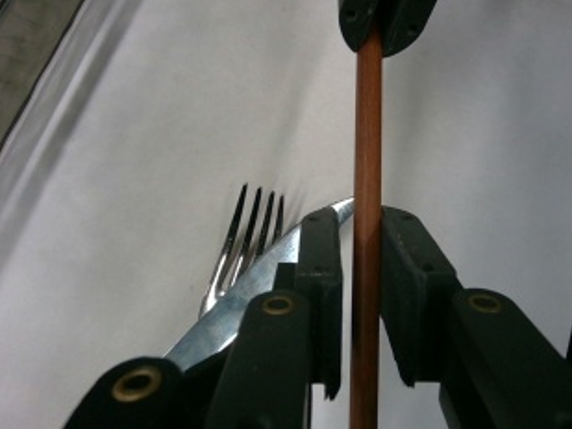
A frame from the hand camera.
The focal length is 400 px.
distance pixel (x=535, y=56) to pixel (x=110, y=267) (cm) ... 21
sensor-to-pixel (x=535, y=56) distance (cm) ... 17
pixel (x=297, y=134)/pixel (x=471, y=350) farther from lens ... pixel (x=297, y=134)
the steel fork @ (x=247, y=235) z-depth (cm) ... 16
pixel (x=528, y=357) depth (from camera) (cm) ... 5
